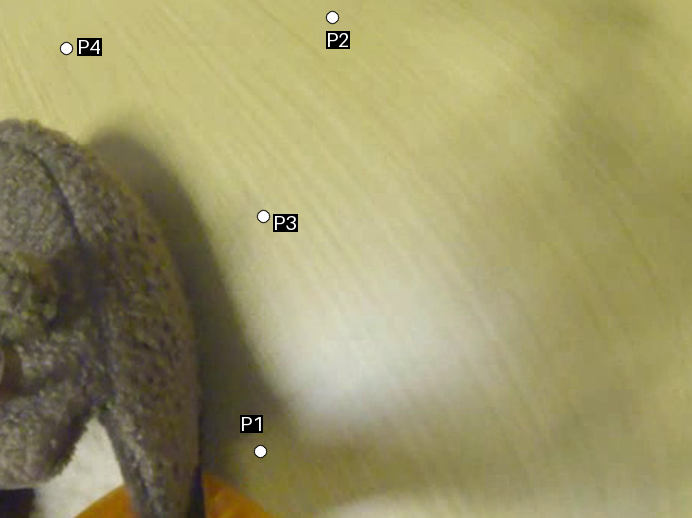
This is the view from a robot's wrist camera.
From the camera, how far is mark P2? About 0.18 meters
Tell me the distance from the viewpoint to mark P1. About 0.16 meters
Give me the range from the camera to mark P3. About 0.18 meters
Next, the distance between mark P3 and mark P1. About 0.10 meters
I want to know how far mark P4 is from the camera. About 0.22 meters
